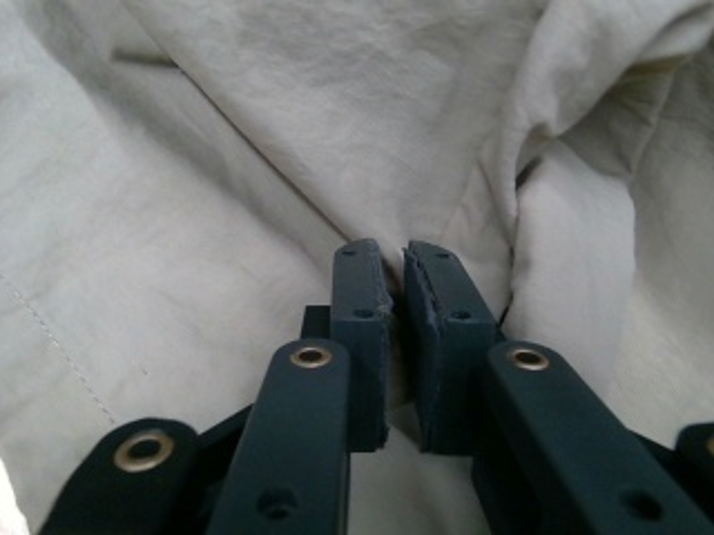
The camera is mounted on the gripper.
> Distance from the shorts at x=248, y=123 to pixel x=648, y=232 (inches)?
Close to 5.3 inches.
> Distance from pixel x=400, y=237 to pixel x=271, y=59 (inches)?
Close to 3.0 inches.
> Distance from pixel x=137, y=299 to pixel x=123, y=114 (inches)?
Close to 2.9 inches.
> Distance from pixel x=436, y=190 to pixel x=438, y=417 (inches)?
Close to 3.7 inches.
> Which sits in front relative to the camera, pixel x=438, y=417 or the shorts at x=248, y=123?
It looks like pixel x=438, y=417 is nearer.
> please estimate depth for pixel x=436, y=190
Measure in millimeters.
It's about 160 millimeters away.
